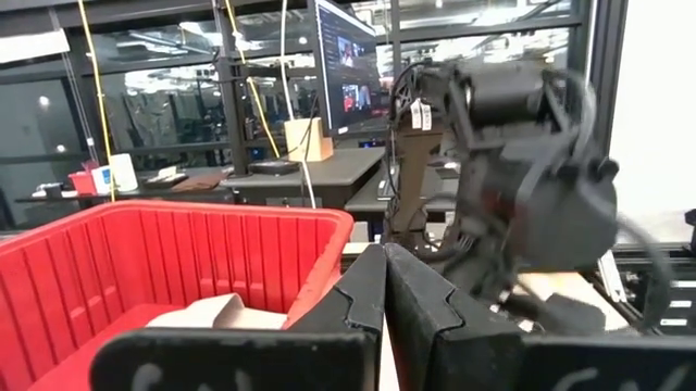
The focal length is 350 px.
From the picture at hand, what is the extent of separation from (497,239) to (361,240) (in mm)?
829

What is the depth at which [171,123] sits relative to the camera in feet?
12.825

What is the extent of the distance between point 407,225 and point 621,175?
16.34 inches

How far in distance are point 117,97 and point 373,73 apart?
3.739 metres

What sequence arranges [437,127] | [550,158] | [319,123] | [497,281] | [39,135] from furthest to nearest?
[39,135] → [319,123] → [437,127] → [497,281] → [550,158]

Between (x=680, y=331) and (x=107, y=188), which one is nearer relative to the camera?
(x=680, y=331)

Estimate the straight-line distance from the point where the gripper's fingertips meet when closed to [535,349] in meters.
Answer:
0.076

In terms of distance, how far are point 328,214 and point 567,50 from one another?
13.017 ft

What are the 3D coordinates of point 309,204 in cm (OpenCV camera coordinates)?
(-13.7, 1.9, 115.5)

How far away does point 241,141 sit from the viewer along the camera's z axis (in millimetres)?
1245

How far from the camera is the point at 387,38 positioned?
3.542 m

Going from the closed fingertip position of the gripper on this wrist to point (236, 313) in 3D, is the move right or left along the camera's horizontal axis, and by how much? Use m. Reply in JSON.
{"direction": "left", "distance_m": 0.206}

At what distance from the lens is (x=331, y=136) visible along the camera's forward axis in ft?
3.283

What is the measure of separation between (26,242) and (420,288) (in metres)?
0.612

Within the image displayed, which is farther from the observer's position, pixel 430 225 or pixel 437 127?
pixel 430 225

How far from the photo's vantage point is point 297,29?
3372 mm

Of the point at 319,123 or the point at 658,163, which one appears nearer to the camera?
the point at 658,163

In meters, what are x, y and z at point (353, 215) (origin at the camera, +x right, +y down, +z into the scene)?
(0.008, 0.051, 1.091)

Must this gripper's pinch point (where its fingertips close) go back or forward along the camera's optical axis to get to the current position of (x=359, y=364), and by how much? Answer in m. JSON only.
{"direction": "back", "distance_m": 0.075}

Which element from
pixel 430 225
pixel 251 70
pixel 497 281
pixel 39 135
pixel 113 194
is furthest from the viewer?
pixel 39 135

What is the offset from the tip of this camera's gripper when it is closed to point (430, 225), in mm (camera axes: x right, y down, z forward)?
(218, 57, 909)

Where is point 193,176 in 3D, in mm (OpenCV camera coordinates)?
(-1081, -155, 2395)

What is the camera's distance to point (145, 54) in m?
3.646

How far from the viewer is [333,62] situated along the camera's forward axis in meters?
1.017

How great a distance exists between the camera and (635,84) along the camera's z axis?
0.606 m

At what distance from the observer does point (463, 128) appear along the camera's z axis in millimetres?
285

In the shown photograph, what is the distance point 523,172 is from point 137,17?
166.55 inches
